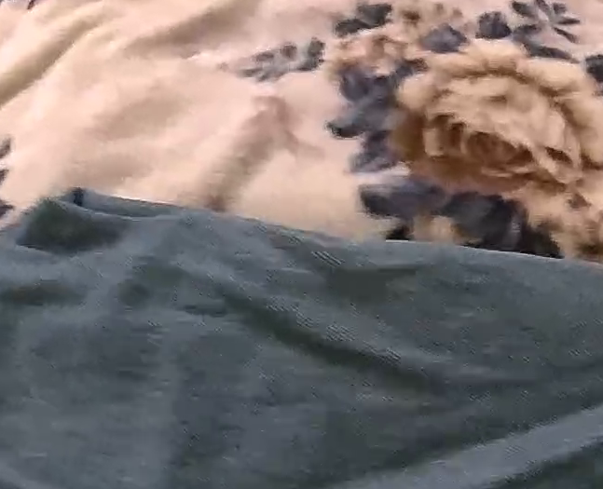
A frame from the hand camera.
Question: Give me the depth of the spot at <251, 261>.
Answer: Approximately 187 millimetres.

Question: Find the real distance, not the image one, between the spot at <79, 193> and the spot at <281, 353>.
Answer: Approximately 117 millimetres.

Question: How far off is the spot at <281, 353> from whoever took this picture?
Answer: Approximately 171 millimetres.

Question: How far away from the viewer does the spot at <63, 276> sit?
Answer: Approximately 195 millimetres.

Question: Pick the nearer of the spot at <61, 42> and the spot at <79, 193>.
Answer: The spot at <79, 193>.

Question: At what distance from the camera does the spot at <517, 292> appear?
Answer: Approximately 171 millimetres.

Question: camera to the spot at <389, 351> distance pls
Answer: Approximately 166 millimetres.

